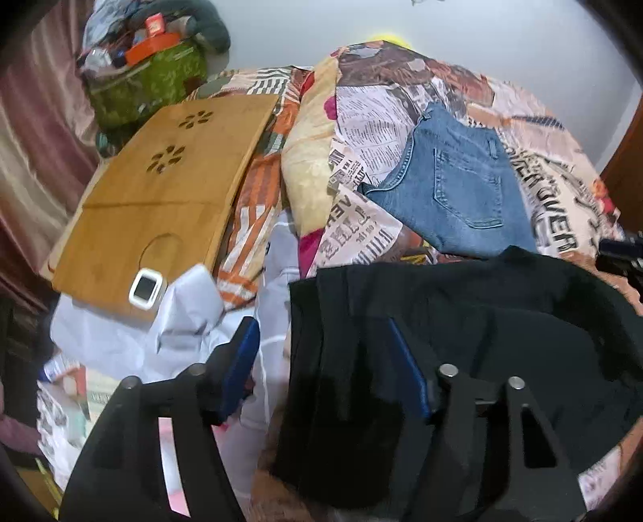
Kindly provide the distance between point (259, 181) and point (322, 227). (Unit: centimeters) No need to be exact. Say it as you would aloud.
Eighteen centimetres
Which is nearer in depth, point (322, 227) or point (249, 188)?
Point (322, 227)
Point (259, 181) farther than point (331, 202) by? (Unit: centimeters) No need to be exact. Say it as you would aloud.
Eleven centimetres
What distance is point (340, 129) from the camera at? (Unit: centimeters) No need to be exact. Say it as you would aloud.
Thirty-three centimetres
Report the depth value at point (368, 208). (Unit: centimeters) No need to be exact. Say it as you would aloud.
Twenty-three centimetres
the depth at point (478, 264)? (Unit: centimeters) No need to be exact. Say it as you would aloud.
Twenty-one centimetres
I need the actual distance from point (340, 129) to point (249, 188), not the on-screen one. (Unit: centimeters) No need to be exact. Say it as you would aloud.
Sixteen centimetres
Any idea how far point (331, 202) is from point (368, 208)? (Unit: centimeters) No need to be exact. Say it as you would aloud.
Four centimetres
